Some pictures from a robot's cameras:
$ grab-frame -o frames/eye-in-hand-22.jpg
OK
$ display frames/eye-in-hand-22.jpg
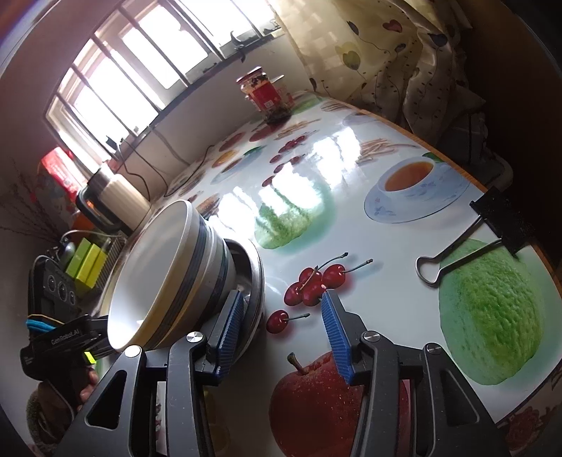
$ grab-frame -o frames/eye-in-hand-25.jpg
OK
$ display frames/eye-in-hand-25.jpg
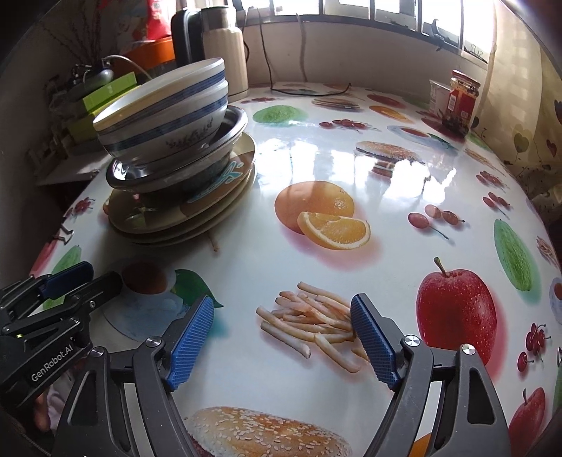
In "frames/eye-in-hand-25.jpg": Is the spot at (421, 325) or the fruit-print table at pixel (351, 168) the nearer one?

spot at (421, 325)

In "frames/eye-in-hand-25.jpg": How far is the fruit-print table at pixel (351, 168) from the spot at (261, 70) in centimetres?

53.2

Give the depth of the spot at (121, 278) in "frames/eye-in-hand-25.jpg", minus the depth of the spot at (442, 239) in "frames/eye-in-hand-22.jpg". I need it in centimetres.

2.0

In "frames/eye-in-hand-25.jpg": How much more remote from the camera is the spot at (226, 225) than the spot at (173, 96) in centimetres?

7.4

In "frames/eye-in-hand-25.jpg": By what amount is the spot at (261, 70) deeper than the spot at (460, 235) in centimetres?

35.2

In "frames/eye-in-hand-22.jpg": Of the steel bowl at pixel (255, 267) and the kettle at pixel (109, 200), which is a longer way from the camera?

kettle

